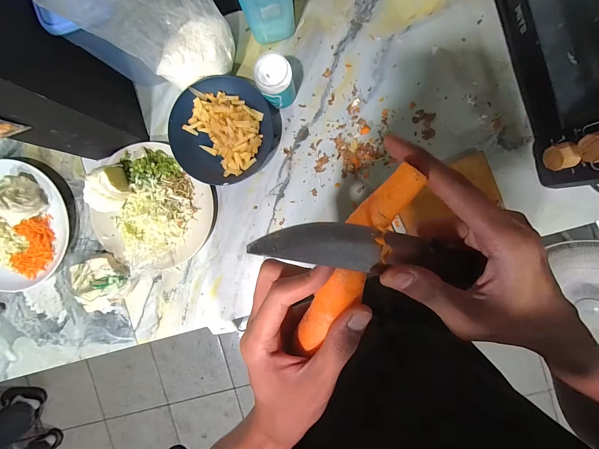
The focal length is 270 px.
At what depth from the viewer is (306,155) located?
53.2cm

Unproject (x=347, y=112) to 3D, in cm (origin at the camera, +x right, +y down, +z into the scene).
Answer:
(9.5, -22.1, 52.0)

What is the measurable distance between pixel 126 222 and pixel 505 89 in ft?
2.515

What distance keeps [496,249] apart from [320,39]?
1.757 feet

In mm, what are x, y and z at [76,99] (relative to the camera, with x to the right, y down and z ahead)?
(-337, -189, 408)

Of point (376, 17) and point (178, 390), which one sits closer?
point (376, 17)

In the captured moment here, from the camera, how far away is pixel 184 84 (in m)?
0.494

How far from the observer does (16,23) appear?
33.3 cm

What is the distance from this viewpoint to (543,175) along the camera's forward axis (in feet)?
1.578

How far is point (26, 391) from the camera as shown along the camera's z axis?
5.108ft

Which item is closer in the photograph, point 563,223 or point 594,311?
point 563,223

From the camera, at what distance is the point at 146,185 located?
525 mm

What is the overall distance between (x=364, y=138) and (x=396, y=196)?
406 mm

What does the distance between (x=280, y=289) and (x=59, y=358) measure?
28.34 inches

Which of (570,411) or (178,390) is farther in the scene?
(178,390)

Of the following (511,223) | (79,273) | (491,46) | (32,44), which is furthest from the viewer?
(79,273)

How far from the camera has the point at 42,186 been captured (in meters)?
0.558

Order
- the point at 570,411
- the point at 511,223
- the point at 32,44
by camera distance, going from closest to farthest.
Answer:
the point at 511,223 < the point at 570,411 < the point at 32,44

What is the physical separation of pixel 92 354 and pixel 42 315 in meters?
0.141

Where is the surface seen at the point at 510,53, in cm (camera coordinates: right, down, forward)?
(38.5, -31.1, 47.7)

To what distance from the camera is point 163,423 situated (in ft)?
5.308

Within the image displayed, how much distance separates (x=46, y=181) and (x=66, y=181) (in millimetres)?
31

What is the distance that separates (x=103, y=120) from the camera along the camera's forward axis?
45.5 cm
